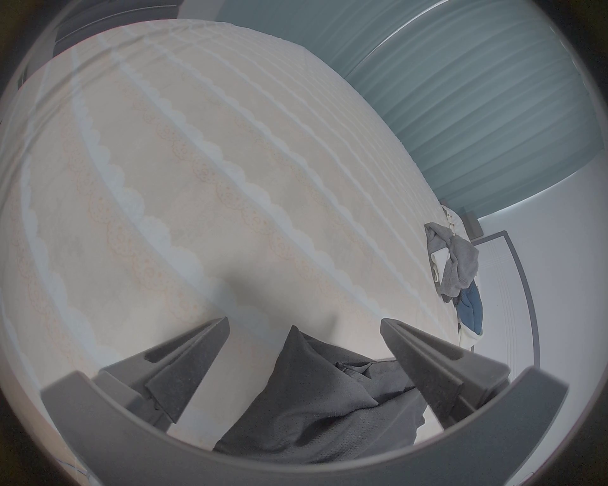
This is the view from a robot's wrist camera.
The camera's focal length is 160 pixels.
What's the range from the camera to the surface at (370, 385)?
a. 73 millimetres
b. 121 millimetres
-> b.
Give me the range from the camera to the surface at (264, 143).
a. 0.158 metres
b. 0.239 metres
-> a.
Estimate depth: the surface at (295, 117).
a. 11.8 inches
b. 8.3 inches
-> b.
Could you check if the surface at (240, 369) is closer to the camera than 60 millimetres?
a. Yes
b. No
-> b.
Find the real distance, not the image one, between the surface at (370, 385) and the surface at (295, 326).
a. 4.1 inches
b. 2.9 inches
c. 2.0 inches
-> a.
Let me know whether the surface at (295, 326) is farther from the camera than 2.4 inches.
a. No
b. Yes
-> b.
